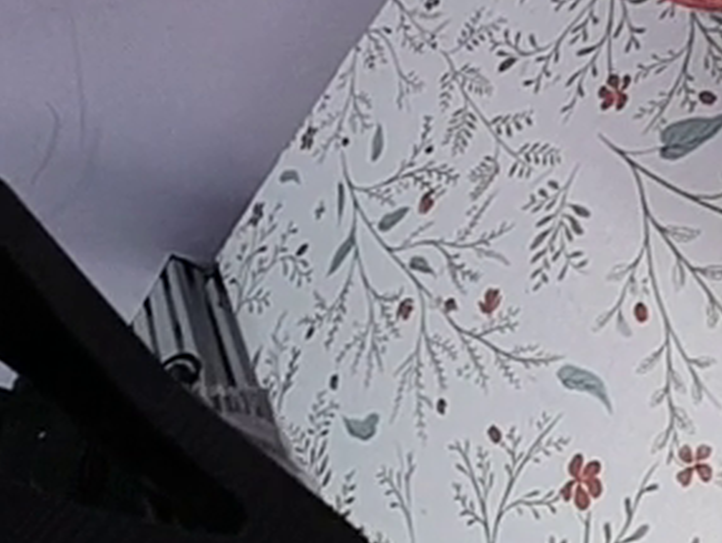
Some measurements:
Between the surface at [175, 400] and the surface at [357, 296], which is nearer the lens?
The surface at [175, 400].

If I'm looking through this camera, how far away is the surface at [190, 476]? Use cm.
8.7 centimetres.

What's the camera depth reading for the surface at [289, 521]? Use cm.
8.3 centimetres.

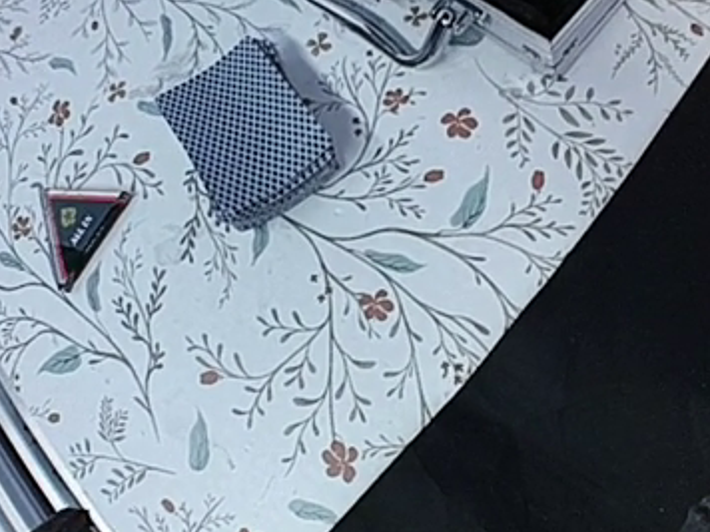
Between the surface at [326, 445] and the surface at [84, 267], which is nearer the lens?
The surface at [326, 445].

If I'm looking through this camera, how far away is the surface at [369, 451]? Use cm.
30.0 centimetres.

What's the camera depth reading for the surface at [647, 337]? Use cm.
27.2 centimetres.

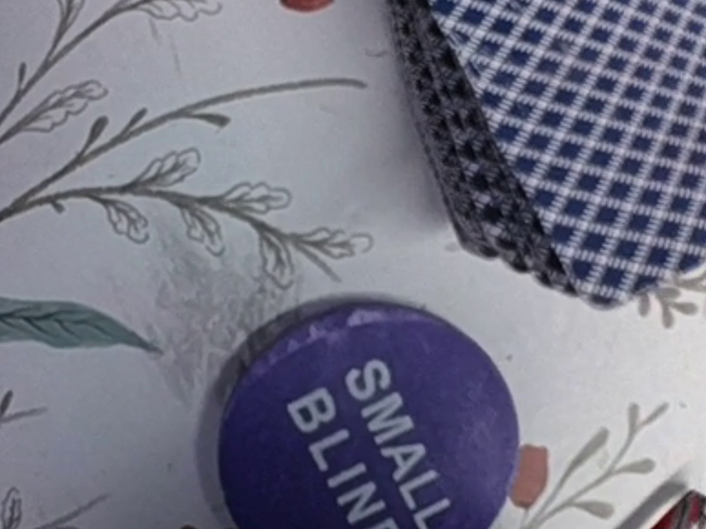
Between the surface at [24, 141] and the surface at [624, 232], which is nearer the lens?
The surface at [624, 232].

If I'm looking through this camera, how far away is the surface at [84, 469]? Use cm.
8.7 centimetres.

What's the camera depth reading for the surface at [13, 130]? Use cm.
8.4 centimetres.

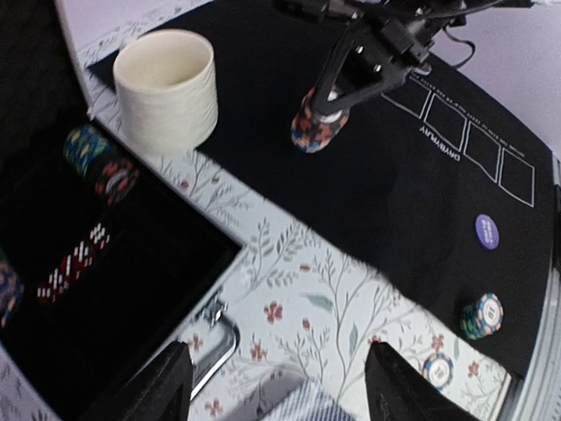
Between the surface at [125, 303] and the surface at [401, 296], which is nearer the lens?
The surface at [125, 303].

If I'm looking through this camera, how far away is the surface at [412, 84]? Use cm.
41.6 centimetres.

What's the camera depth reading for the surface at [422, 193]? Use cm.
31.8 centimetres.

